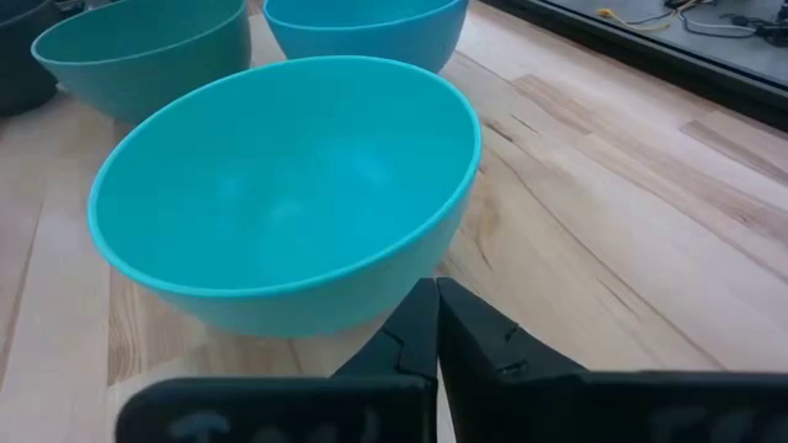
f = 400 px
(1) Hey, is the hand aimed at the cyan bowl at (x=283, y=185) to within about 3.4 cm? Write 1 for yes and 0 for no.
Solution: 0
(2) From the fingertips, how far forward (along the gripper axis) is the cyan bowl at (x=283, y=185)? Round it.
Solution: 0.12 m
